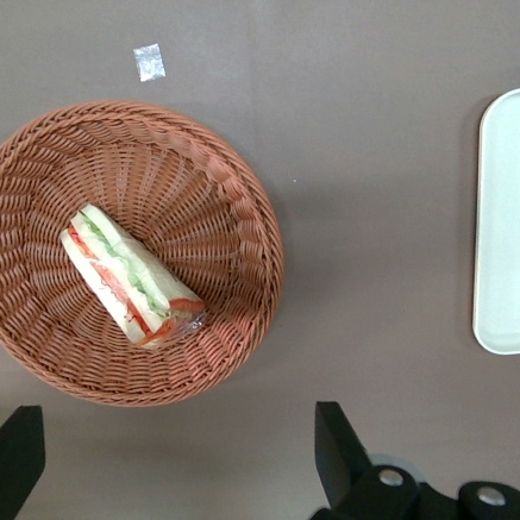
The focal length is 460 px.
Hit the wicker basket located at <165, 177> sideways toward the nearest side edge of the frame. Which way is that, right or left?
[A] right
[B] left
B
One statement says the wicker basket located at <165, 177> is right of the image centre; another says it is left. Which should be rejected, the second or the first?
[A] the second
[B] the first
B
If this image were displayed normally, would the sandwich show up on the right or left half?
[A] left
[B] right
A
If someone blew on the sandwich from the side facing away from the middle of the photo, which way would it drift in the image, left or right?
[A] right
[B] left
A
